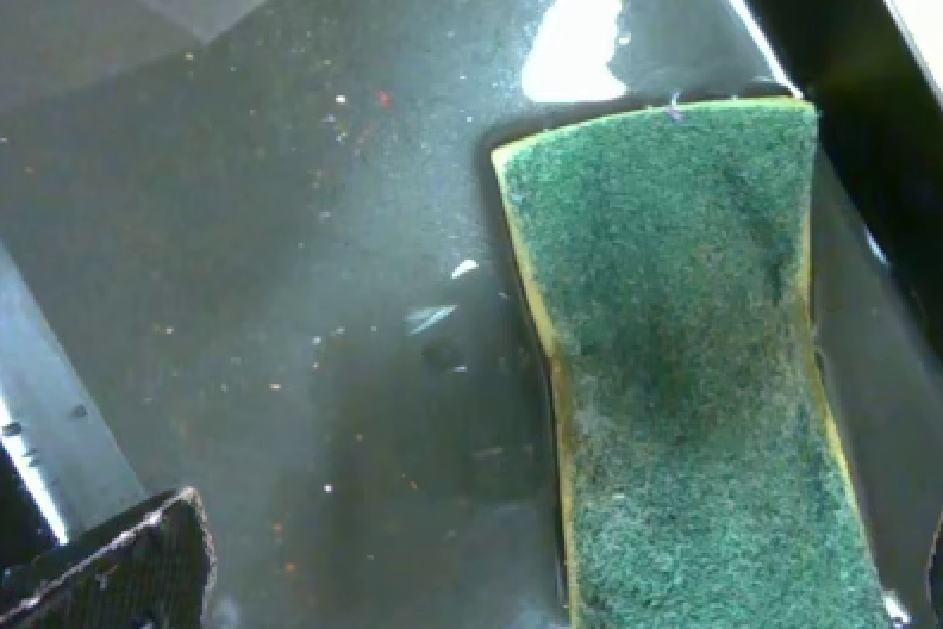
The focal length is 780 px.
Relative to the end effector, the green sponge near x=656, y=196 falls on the right.
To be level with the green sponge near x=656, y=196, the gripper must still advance 45 mm.
